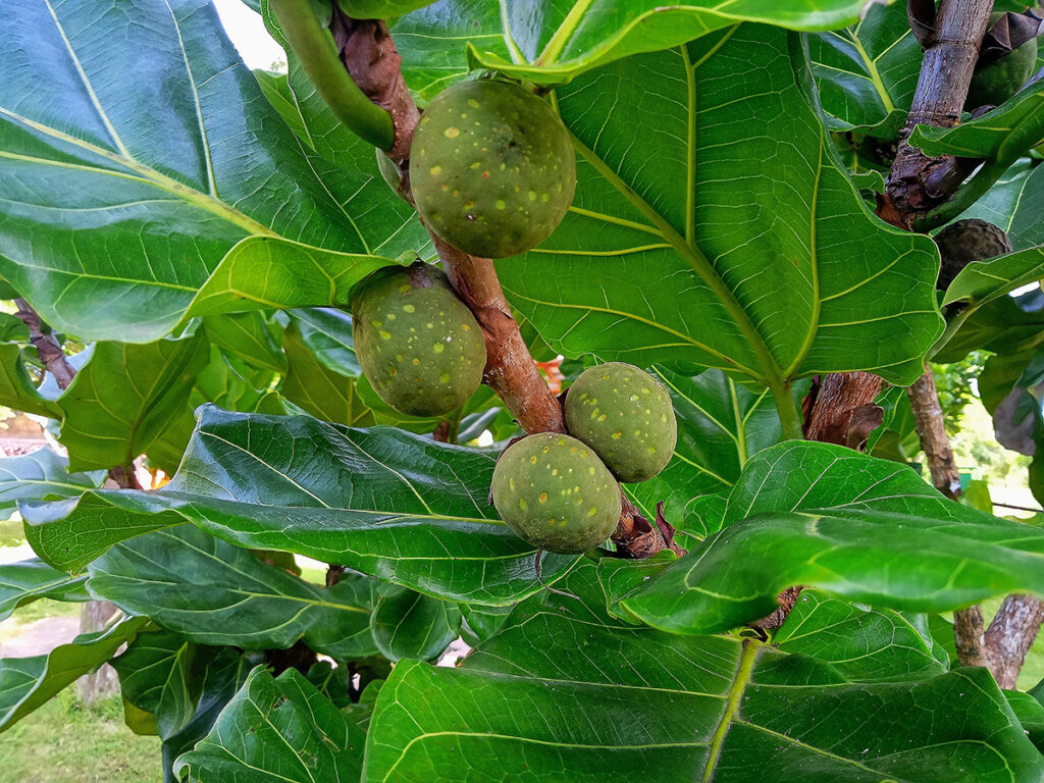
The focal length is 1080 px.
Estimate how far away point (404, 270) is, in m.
0.31
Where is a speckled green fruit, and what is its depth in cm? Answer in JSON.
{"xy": [490, 168], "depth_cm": 26.8}
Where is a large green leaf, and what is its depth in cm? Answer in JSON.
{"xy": [321, 508], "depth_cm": 38.6}
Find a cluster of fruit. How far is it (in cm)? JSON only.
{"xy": [444, 344], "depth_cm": 29.7}
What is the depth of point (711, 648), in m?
0.38
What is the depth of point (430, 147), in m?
0.27
